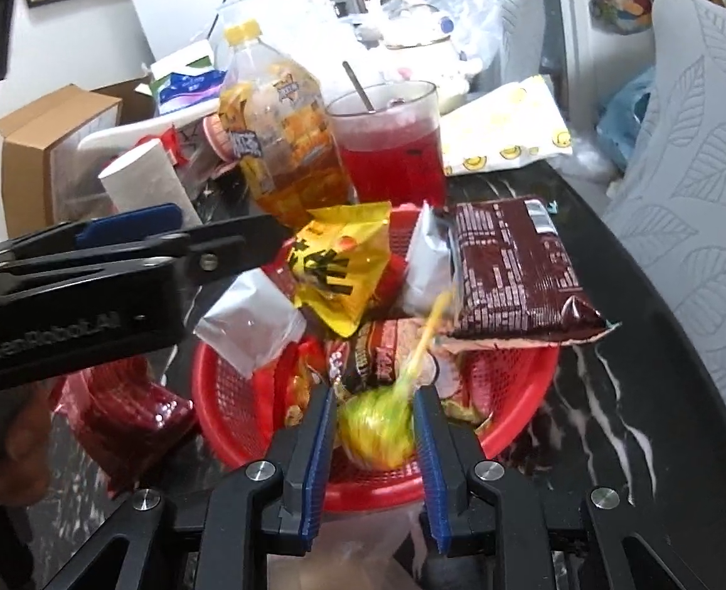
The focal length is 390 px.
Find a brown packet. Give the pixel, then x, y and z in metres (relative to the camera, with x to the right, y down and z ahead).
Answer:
(507, 268), at (0.055, -0.010, 0.141)

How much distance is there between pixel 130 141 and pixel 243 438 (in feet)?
1.65

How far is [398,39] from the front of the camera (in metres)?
0.38

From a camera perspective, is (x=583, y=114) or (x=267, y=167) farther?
(x=583, y=114)

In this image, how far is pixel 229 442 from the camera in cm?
14.8

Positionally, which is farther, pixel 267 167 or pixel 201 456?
pixel 267 167

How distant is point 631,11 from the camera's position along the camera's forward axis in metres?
1.05

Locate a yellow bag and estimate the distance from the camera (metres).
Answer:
(344, 268), 0.192 metres

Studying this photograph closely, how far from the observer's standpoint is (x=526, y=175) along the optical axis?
0.34m

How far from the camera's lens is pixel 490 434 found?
12.1cm

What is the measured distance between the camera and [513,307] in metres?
0.13

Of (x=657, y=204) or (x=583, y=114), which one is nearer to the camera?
(x=657, y=204)

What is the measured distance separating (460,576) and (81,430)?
221mm

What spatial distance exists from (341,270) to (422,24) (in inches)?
13.67

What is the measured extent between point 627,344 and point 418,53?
37.1cm

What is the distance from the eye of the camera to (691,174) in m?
0.32

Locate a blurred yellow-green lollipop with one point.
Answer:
(378, 426)

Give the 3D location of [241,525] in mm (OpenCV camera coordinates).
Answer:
(-23, 43, 61)

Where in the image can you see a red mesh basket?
(206, 368)

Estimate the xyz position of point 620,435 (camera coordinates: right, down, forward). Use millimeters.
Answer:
(128, 71, 152)

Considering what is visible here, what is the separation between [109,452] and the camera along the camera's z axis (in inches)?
7.45
